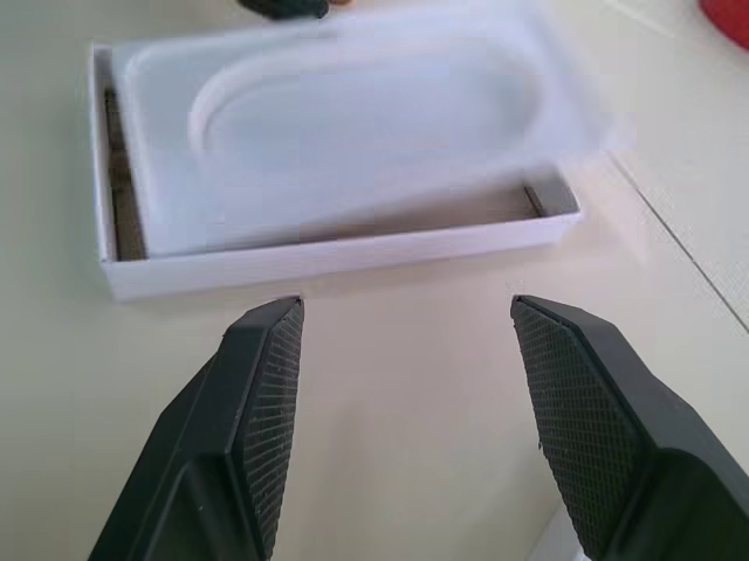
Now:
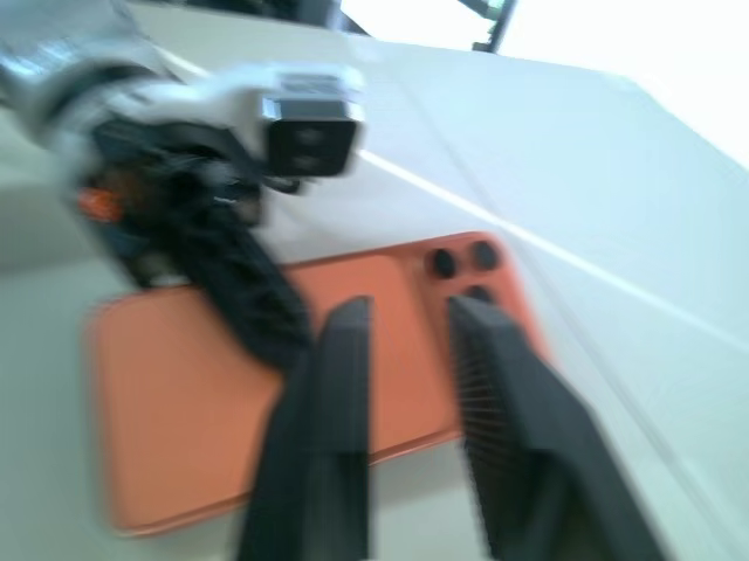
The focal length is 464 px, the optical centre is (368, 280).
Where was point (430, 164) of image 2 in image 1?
out of view
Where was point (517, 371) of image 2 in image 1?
on the gripper
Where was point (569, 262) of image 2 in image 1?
out of view
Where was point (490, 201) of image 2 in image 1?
out of view
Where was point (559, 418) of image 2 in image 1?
on the gripper
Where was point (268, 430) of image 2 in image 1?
on the gripper
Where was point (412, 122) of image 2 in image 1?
out of view
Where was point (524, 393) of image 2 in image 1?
on the gripper
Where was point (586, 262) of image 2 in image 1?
out of view
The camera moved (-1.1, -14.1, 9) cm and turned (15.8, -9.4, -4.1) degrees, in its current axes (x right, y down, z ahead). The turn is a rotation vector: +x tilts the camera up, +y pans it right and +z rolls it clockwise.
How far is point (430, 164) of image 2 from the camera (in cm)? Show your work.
Match in image 1: out of view, so can't triangulate
Depth ≈ 39.1 cm
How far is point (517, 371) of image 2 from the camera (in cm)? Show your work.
Match in image 1: it moves with the camera, so can't triangulate
Depth ≈ 6.8 cm
